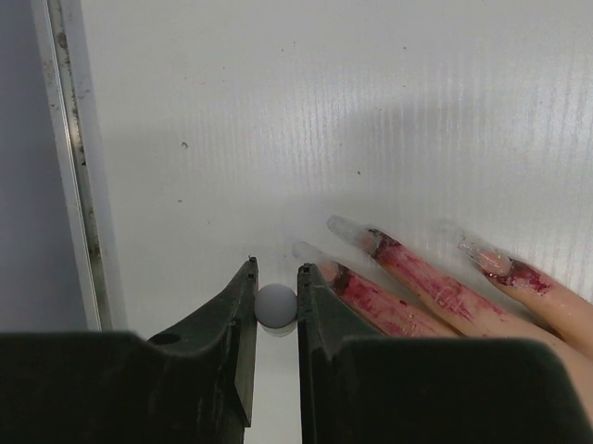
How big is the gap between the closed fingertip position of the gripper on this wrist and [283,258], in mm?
35

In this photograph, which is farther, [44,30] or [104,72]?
[44,30]

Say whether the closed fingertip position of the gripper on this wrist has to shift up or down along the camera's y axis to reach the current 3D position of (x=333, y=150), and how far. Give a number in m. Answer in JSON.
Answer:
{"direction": "up", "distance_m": 0.054}

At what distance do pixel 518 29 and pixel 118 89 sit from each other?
0.606 ft

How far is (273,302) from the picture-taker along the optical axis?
0.119 metres

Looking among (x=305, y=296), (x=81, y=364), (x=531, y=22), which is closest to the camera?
(x=81, y=364)

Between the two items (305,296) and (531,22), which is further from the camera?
(531,22)

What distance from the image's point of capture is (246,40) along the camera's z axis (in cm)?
16.6

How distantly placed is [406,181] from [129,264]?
0.506 feet

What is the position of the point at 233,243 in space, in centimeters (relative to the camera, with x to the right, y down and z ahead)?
(-3.4, 0.9, 18.8)

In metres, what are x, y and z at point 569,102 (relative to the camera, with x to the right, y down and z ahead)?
(0.112, -0.051, 0.148)

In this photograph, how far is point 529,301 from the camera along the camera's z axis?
5.91 inches

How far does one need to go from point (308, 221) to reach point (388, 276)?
46mm

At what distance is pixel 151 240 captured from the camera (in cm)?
19.6

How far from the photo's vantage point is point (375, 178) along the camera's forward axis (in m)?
0.168

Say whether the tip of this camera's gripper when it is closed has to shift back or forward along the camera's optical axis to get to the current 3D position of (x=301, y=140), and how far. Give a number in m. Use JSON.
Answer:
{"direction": "forward", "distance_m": 0.021}

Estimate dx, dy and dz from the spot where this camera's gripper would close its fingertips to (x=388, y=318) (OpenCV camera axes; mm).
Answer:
(45, 22, 9)

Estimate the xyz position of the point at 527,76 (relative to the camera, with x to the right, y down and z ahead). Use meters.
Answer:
(0.095, -0.062, 0.149)

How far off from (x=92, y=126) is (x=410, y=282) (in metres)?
0.191

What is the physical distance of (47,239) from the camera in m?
0.223

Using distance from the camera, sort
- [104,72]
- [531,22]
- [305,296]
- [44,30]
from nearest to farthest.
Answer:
[305,296], [531,22], [104,72], [44,30]

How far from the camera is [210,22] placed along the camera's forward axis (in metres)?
0.167

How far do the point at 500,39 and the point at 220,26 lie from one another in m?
0.122

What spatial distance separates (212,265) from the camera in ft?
0.630

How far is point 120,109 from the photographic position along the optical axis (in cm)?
18.4

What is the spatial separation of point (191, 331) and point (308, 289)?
0.043 meters

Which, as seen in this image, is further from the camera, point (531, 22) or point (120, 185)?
point (120, 185)
